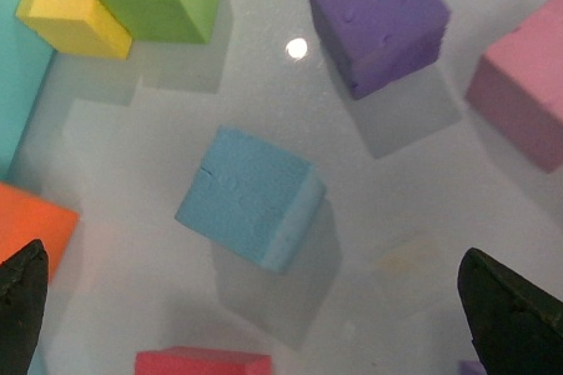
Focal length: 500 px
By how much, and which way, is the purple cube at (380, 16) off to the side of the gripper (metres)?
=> 0.083 right
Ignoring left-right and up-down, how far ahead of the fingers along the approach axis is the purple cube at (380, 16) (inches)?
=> 7.8
